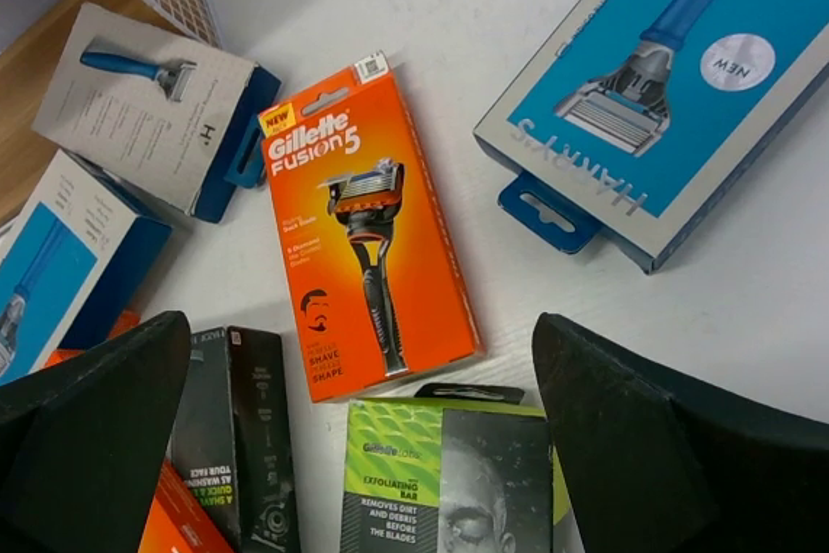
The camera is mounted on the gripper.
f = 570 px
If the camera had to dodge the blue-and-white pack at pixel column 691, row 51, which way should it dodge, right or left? left
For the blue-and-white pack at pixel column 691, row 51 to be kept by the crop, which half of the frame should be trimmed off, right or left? left
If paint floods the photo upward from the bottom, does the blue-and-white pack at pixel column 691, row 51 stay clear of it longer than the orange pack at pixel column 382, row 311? yes
